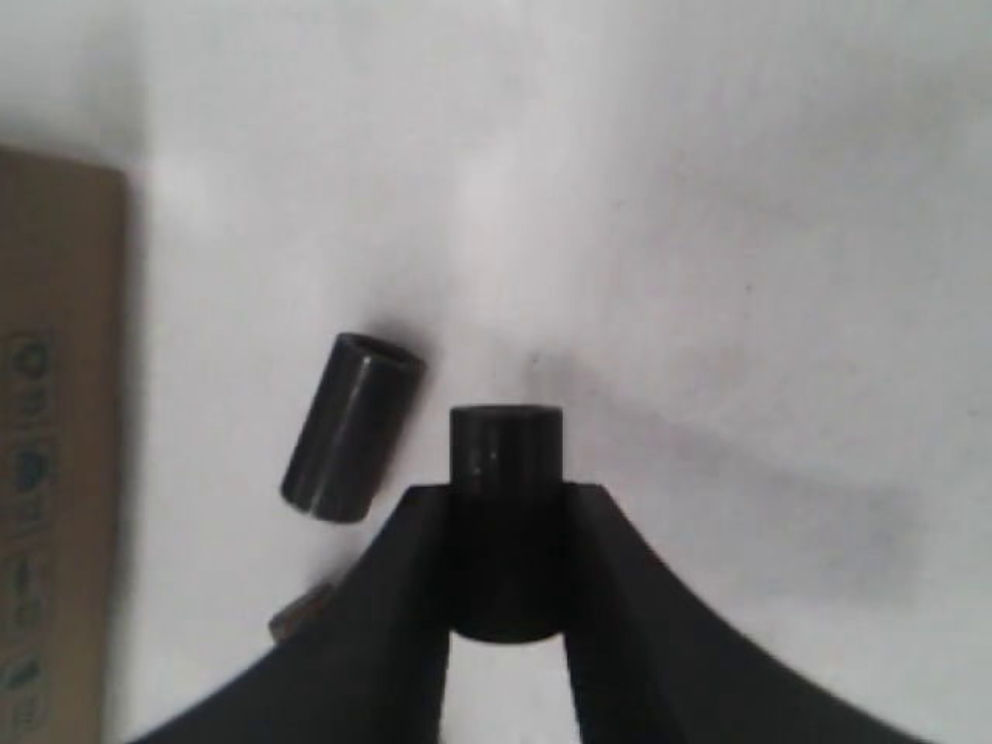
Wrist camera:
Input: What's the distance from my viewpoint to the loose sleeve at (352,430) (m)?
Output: It's roughly 0.133 m from the lens.
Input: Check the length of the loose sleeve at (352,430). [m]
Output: I make the loose sleeve at (352,430) about 0.034 m.
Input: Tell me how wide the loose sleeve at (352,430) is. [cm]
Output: It's about 1.7 cm across.
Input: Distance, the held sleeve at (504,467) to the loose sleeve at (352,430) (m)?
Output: 0.036 m
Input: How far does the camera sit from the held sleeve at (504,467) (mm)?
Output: It's about 108 mm away.
